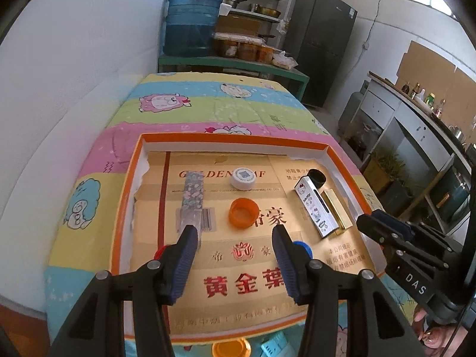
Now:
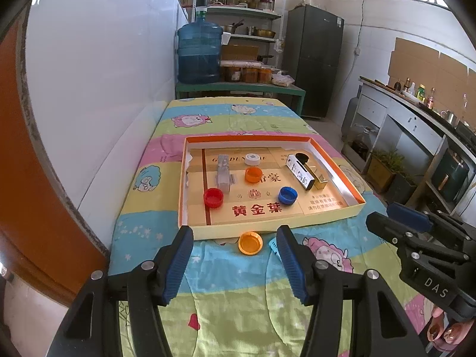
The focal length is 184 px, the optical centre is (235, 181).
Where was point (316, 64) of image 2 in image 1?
[320, 52]
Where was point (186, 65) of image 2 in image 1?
[174, 35]
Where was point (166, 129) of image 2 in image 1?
[126, 114]
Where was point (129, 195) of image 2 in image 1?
[59, 233]
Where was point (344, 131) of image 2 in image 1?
[342, 125]
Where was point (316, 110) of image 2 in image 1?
[314, 98]
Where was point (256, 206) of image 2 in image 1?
[245, 277]
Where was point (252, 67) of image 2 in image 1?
[251, 43]
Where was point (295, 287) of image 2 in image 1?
on the gripper
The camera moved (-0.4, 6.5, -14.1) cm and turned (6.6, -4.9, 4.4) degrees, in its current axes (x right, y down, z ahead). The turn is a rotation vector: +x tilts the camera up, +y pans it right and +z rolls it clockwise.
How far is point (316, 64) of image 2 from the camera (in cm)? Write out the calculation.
Same point in image 1: (320, 52)
Lens distortion: too large to triangulate
Depth by eye ≈ 165.7 cm
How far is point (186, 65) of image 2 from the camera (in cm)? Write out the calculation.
Same point in image 1: (174, 35)
Lens distortion: too large to triangulate
Depth by eye ≈ 88.4 cm
